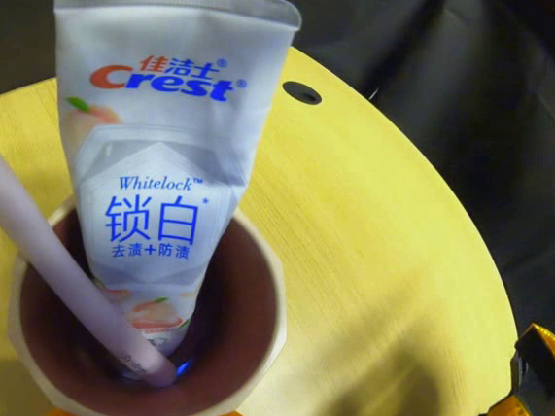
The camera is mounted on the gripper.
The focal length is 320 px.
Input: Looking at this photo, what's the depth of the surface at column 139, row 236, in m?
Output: 0.064 metres
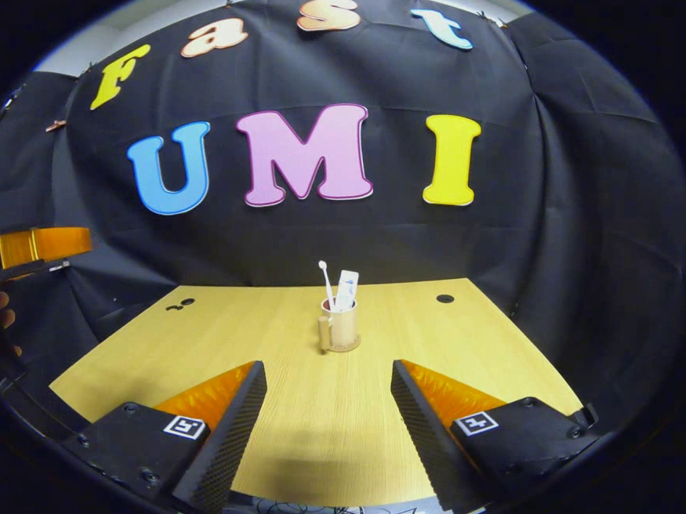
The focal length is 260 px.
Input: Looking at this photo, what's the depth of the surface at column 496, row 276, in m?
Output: 0.789 metres
